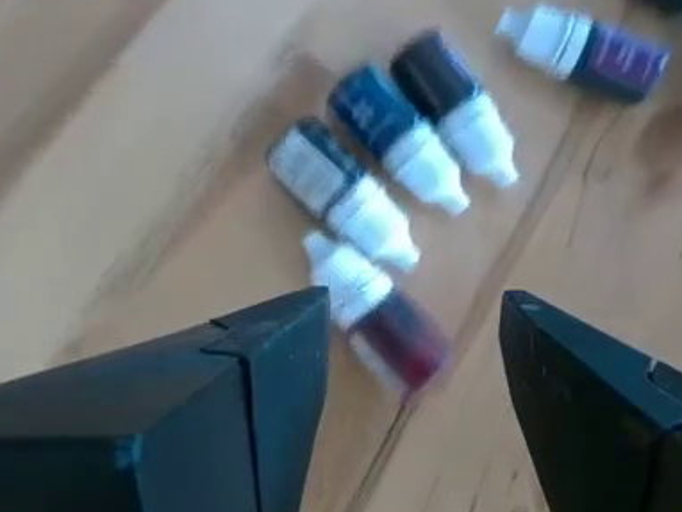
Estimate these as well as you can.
Would the hand remain short of the red-labelled bottle at (402, 346) following a 0.5 in forward move along its axis?
[a] No
[b] Yes
[b]
In gripper terms, how much left/right and up/down until the tool tip points at the red-labelled bottle at (402, 346)?
[a] left: 0.1 in, up: 1.1 in
[b] left: 0.1 in, down: 1.1 in
[b]
